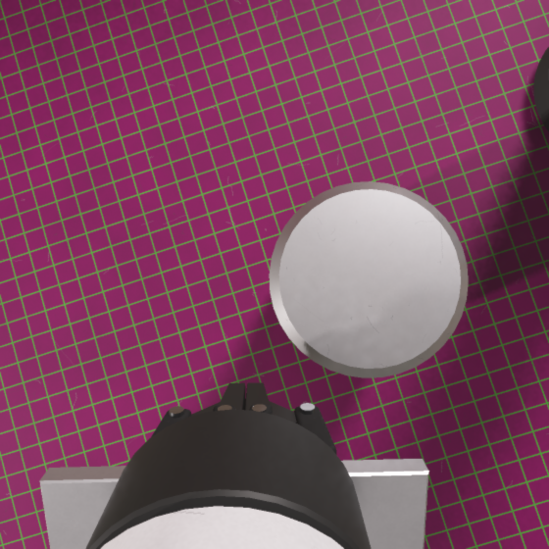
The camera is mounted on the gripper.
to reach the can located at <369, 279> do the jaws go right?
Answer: Yep.
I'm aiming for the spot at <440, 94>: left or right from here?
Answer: right
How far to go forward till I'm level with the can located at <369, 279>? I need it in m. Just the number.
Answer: 0.010
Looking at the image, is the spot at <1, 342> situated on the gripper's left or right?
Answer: left
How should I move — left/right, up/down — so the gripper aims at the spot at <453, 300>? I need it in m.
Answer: right 0.075, up 0.038
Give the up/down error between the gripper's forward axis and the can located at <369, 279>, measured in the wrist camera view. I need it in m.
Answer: up 0.045
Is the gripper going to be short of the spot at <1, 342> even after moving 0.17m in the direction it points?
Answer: Nope.
